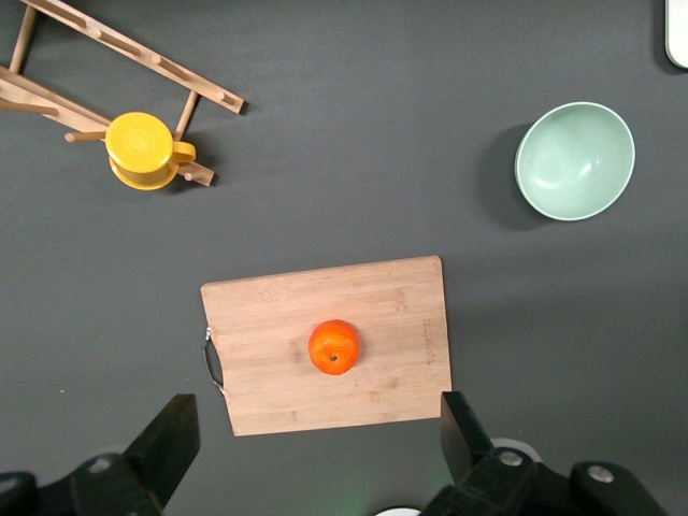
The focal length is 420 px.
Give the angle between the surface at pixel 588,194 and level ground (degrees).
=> 45°
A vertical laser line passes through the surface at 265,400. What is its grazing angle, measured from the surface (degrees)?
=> 89°
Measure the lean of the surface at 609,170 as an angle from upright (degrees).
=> 39°
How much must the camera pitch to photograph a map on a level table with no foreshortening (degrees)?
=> 12°
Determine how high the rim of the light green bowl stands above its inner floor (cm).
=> 4 cm
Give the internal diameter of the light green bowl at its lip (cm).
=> 12 cm
